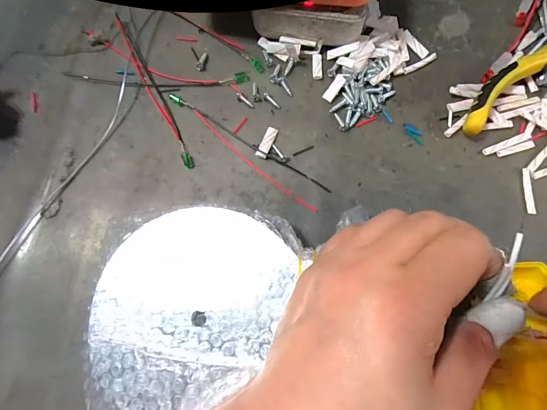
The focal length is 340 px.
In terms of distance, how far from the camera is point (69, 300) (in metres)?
0.204

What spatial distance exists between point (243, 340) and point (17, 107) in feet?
0.708

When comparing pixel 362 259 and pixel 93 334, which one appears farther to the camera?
pixel 93 334

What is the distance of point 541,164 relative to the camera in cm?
21.9

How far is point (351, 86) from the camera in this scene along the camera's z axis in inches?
9.17

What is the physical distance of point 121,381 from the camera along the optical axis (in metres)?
0.174

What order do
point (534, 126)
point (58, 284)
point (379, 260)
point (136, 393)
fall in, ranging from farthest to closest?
point (534, 126)
point (58, 284)
point (136, 393)
point (379, 260)

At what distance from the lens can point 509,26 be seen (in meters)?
0.248

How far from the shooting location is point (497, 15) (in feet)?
0.824

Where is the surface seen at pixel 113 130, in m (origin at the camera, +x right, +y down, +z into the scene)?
(-0.106, -0.050, 0.230)

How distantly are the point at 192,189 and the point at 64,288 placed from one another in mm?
93

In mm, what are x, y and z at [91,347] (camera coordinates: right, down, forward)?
(-94, 74, 181)

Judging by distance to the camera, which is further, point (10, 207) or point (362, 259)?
point (10, 207)

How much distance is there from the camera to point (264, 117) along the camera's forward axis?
232 mm

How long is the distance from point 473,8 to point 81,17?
290 millimetres

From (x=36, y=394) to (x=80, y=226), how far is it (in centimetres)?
9.4

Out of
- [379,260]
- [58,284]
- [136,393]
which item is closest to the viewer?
[379,260]

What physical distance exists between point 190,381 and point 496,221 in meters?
0.200

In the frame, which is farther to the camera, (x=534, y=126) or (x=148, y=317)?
(x=534, y=126)

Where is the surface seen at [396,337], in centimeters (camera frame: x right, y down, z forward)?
(4.1, 4.4, 11.3)

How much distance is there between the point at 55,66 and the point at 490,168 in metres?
0.301

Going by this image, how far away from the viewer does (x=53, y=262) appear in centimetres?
20.7

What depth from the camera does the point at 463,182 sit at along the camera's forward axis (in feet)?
0.725
